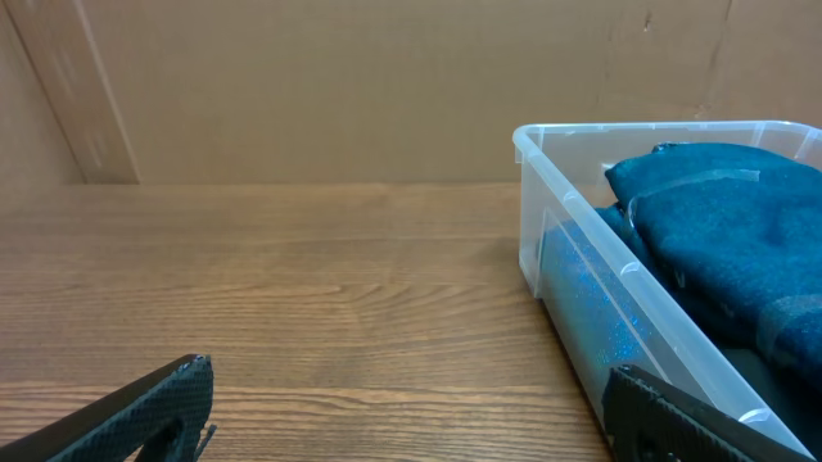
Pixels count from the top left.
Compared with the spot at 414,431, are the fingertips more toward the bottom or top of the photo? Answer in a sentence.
The fingertips are nearer the top of the photo than the spot at 414,431.
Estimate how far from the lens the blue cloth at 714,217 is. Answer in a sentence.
Its depth is about 27.9 centimeters.
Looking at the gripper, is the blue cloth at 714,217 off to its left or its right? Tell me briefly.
My answer: right.
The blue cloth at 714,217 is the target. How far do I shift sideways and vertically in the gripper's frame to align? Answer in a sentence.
You'd move 20.4 centimeters to the right and 4.2 centimeters down.
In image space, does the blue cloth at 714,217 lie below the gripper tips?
No.
